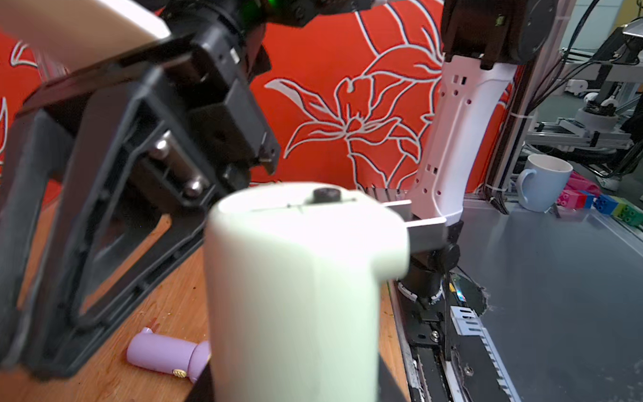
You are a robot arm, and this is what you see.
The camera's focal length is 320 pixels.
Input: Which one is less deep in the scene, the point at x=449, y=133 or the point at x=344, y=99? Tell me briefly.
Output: The point at x=449, y=133 is closer.
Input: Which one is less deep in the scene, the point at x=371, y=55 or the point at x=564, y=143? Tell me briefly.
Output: The point at x=371, y=55 is closer.
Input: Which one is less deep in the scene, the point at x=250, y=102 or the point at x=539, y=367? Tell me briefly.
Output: The point at x=250, y=102 is closer.
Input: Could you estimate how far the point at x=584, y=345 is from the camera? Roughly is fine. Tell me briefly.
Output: I'd say 482 mm.
